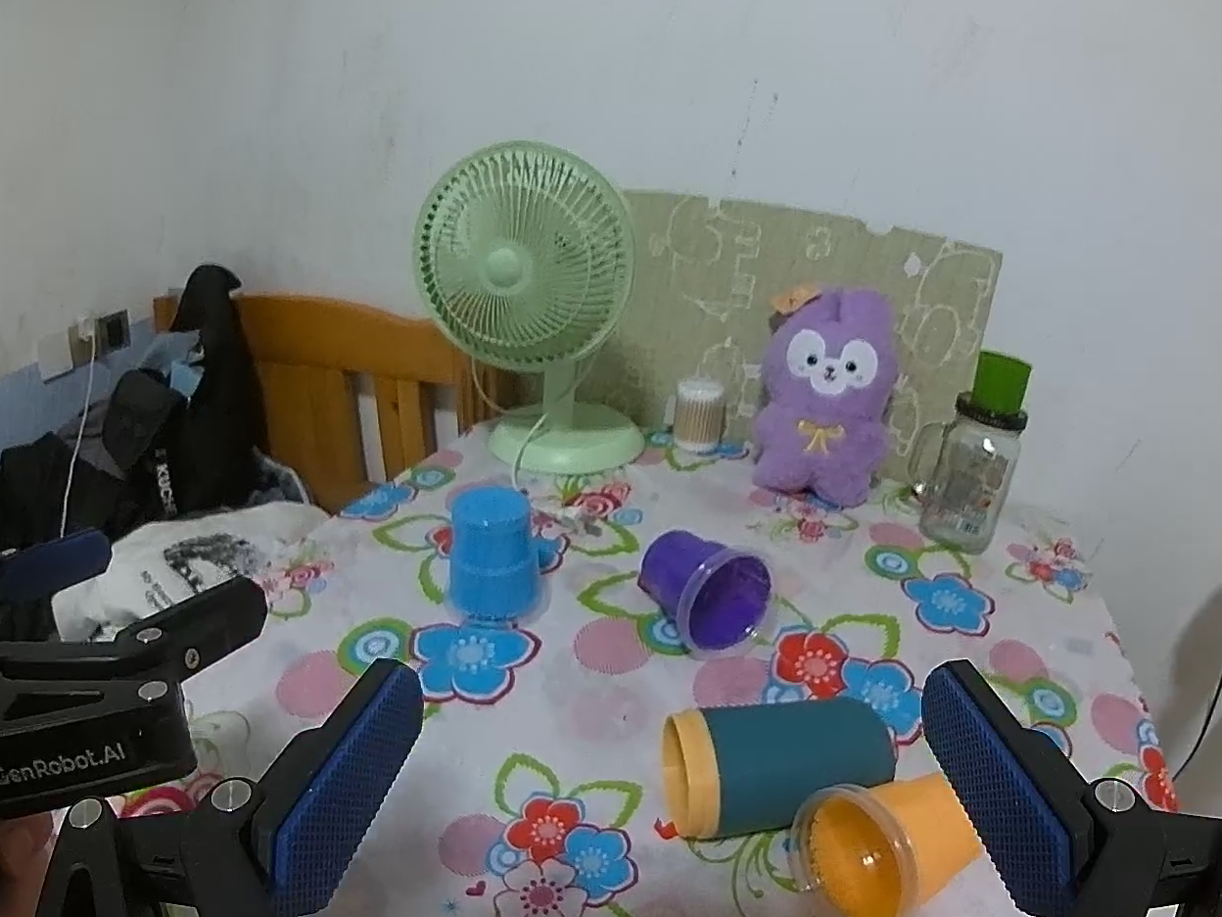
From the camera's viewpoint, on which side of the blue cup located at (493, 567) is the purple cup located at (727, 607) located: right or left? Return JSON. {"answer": "right"}
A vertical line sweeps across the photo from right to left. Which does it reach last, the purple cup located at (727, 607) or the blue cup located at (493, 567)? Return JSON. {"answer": "the blue cup"}
